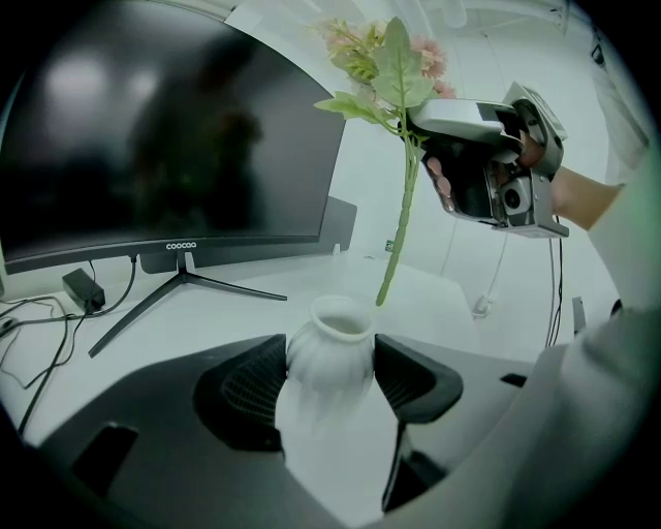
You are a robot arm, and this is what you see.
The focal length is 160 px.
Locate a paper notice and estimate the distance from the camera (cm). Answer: not in frame
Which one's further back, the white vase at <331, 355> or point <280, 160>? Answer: point <280, 160>
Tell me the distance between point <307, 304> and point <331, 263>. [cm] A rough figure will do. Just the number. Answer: 29
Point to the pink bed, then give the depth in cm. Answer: not found
